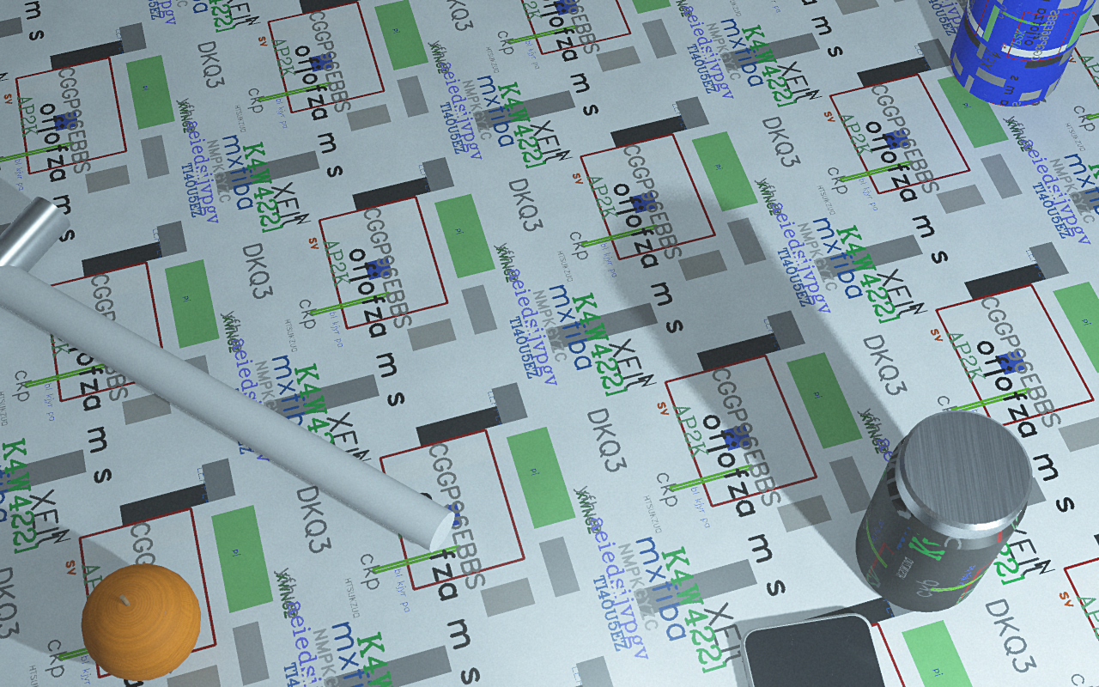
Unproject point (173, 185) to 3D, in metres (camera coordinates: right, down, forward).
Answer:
(-0.239, -0.101, 0.920)

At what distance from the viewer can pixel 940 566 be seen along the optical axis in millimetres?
711

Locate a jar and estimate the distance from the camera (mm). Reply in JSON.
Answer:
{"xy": [943, 510], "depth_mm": 678}

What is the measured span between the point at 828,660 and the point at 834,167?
1.068 ft

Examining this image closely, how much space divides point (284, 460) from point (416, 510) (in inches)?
3.26

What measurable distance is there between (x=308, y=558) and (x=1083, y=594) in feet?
1.380

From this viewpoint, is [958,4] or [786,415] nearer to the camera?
[786,415]

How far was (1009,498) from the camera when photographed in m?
0.681

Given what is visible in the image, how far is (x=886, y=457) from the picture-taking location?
2.689ft

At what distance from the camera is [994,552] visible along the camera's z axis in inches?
27.85

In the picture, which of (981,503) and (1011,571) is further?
(1011,571)

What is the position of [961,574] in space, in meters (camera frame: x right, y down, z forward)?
(0.205, 0.115, 0.719)

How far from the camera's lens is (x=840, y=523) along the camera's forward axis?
80.0 cm

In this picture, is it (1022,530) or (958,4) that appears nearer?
(1022,530)

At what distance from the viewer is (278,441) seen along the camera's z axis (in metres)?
0.803

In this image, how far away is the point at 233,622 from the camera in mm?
777

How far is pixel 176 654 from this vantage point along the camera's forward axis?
73.4 centimetres

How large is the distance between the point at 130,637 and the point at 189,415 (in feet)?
0.520
